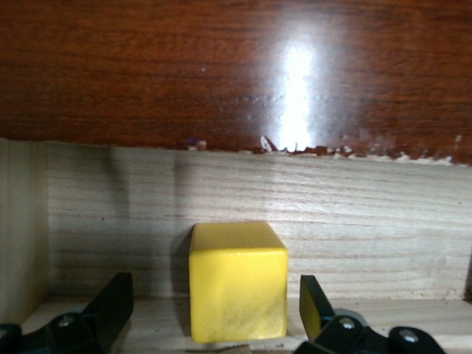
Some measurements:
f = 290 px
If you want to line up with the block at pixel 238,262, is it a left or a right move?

right

